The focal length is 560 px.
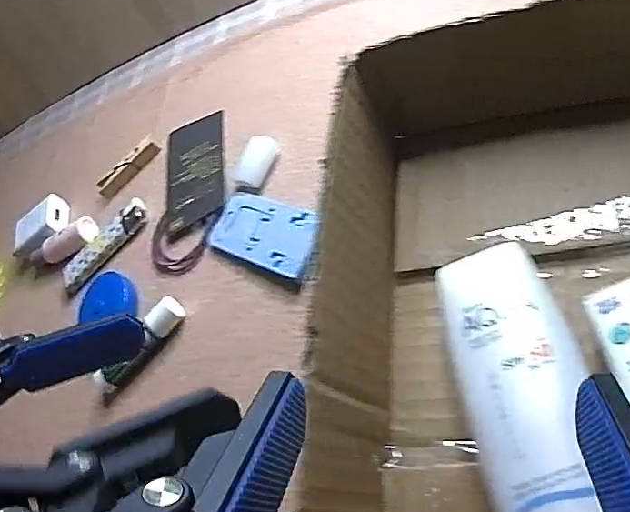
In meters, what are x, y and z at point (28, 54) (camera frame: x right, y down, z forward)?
(-0.320, -0.207, 0.521)

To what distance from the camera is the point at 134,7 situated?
0.469 meters

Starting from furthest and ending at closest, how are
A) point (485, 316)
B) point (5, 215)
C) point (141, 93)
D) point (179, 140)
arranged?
point (5, 215) → point (141, 93) → point (179, 140) → point (485, 316)

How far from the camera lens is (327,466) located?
0.602 ft

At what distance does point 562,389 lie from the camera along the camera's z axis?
0.549 feet

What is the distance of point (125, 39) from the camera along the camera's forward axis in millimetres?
499

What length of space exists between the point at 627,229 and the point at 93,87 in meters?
0.515

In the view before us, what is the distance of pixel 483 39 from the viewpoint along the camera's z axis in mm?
227

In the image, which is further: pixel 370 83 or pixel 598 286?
pixel 370 83

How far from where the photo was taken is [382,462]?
0.214 meters

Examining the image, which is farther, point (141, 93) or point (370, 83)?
point (141, 93)

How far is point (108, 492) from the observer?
122 mm

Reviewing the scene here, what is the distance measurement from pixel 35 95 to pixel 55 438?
40.3 centimetres

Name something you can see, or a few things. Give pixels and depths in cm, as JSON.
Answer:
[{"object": "white sunscreen tube", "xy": [518, 391], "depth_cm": 17.4}, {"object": "open cardboard box", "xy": [345, 300], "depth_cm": 21.5}, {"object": "white charger", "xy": [41, 223], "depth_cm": 41.3}, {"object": "light blue holder", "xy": [264, 236], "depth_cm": 30.5}, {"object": "blue round lid", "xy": [109, 296], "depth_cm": 34.1}, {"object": "black card", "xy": [195, 173], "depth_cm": 36.7}]

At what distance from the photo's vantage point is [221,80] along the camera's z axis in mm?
409

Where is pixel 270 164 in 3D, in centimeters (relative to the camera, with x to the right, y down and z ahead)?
(-2.8, -5.4, 33.3)

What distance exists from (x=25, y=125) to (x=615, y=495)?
681 millimetres

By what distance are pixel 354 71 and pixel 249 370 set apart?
0.505ft
